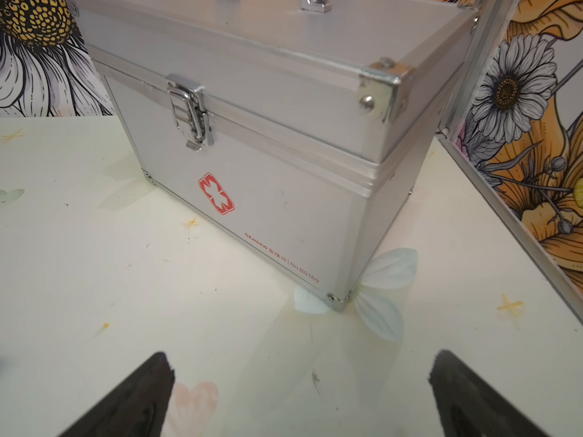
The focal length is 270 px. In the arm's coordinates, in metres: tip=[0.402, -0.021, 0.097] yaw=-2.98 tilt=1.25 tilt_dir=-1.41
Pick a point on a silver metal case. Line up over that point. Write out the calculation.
Silver metal case: pixel (280, 99)
Going straight down, the gripper lands at: (300, 418)
Gap right in the image ≈ -0.012 m
Gap up in the image ≈ 0.094 m
Image right, in the arm's axes = (cos(yaw), sin(yaw)) = (cos(-2.98), sin(-2.98)) = (-0.987, -0.161)
Image up, in the arm's axes = (-sin(yaw), cos(yaw)) = (0.161, -0.987)
Move = gap right * image right + gap up * image up = -0.012 * (-0.987, -0.161) + 0.094 * (0.161, -0.987) = (0.027, -0.091) m
New position = tip + move = (0.402, -0.021) + (0.027, -0.091) = (0.429, -0.112) m
Length of the move = sqrt(0.027^2 + (-0.091)^2) = 0.095 m
Lined up before moving (within 0.02 m)? 0.095 >= 0.02, so no
